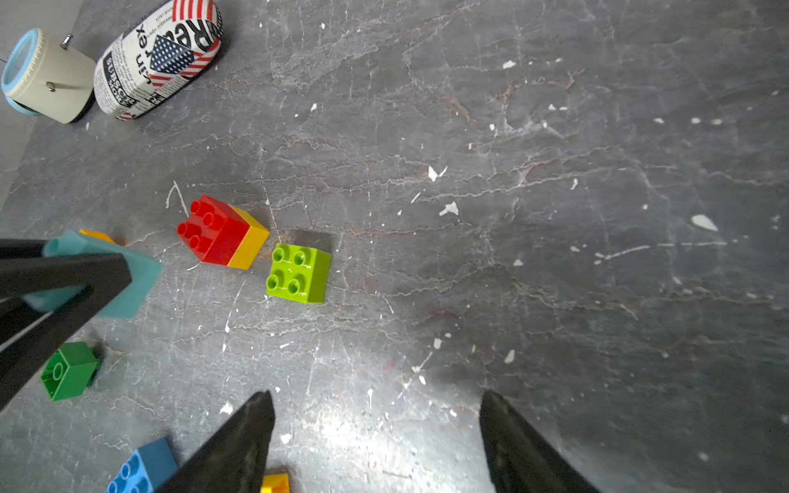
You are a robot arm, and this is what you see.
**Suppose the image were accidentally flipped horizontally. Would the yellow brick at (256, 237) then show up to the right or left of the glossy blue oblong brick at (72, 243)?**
Left

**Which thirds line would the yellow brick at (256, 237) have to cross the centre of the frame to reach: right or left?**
Right

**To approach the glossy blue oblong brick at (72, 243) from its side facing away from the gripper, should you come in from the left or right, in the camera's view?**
Left

